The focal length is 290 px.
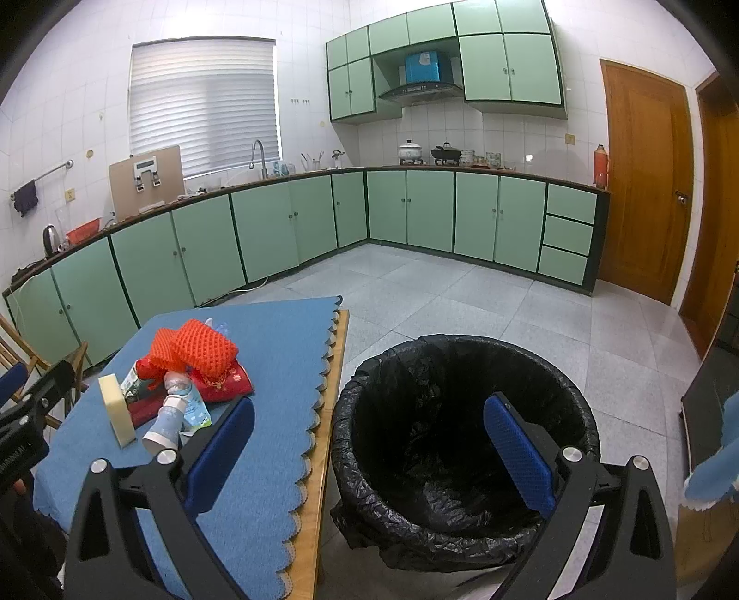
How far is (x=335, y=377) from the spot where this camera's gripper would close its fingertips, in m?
0.31

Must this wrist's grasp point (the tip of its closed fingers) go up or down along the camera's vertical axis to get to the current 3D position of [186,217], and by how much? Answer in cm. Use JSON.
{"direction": "up", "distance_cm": 65.2}

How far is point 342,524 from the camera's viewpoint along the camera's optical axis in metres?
0.28

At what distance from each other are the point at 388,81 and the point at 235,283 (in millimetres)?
2453

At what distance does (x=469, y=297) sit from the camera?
5.593 ft

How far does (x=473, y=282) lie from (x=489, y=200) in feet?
2.14

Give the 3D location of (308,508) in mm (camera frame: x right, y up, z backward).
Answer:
(-65, -204, -243)

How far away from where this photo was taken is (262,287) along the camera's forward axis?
2.04 meters

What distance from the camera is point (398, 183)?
2.33 meters

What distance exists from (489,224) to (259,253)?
1.75 metres

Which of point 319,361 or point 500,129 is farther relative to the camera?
point 500,129

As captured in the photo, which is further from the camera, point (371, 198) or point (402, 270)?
point (371, 198)

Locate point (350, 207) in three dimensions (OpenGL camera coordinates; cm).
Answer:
(-18.7, 99.4, -251.9)

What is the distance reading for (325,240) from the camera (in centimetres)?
241.0

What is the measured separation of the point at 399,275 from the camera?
206.5cm

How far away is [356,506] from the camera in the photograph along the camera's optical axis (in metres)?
0.22

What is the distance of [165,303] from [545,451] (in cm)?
199.4

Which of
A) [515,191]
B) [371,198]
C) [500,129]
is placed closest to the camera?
[515,191]

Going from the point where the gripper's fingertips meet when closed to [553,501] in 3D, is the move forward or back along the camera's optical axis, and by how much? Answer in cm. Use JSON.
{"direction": "back", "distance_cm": 7.5}

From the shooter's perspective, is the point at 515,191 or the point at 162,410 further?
the point at 515,191

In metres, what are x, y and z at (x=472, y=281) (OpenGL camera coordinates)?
(0.720, 0.234, -1.910)

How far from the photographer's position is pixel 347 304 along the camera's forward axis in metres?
1.72

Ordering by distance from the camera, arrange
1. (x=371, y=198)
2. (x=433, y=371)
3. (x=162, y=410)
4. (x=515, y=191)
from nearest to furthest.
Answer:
(x=162, y=410)
(x=433, y=371)
(x=515, y=191)
(x=371, y=198)

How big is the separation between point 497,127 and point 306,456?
2765mm

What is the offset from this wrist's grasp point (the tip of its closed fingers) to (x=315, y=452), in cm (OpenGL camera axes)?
(-6.7, -12.9, -17.8)

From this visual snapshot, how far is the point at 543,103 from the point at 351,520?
2389mm

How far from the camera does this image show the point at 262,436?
0.32 meters
